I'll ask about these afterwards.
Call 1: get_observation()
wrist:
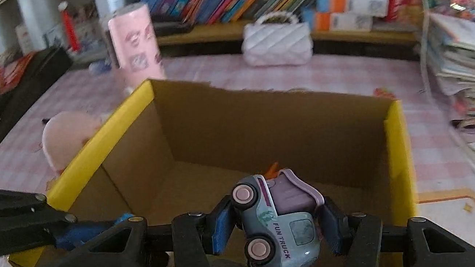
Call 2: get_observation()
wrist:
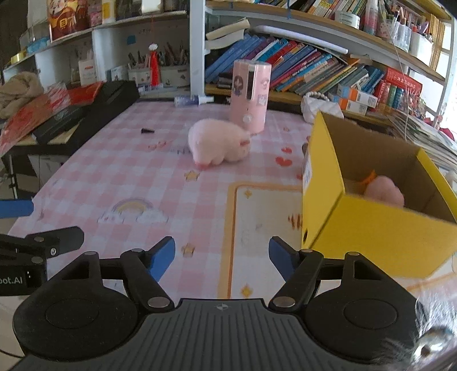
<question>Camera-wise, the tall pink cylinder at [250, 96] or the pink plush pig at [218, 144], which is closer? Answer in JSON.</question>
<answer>{"result": "pink plush pig"}</answer>
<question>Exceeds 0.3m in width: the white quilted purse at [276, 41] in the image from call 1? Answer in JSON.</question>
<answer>{"result": false}</answer>
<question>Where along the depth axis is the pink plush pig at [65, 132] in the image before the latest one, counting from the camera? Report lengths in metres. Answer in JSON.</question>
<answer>{"result_m": 0.282}</answer>
